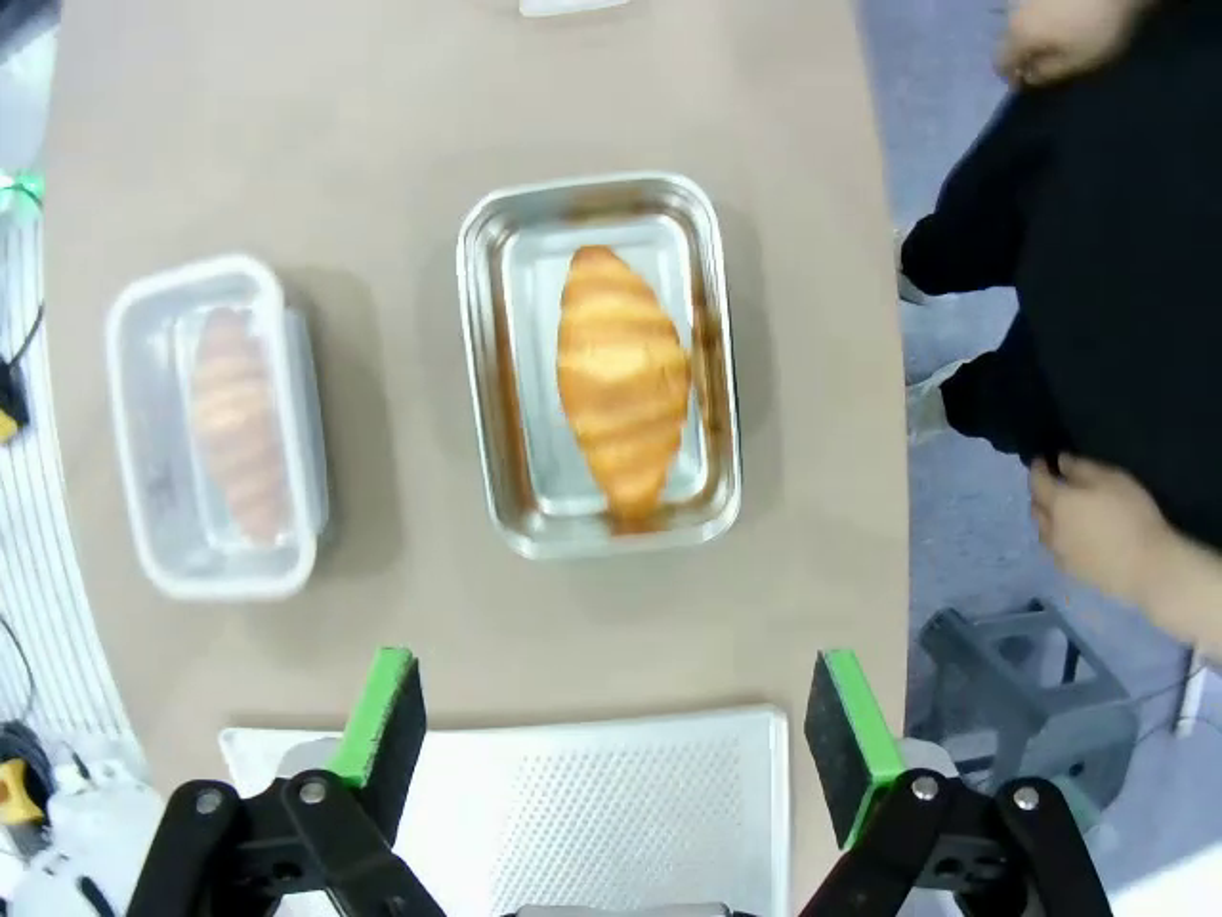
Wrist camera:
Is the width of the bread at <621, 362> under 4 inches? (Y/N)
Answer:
Y.
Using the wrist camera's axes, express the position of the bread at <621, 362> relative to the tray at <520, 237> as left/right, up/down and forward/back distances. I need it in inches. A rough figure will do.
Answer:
Right 2 inches, down 3 inches and back 1 inch.
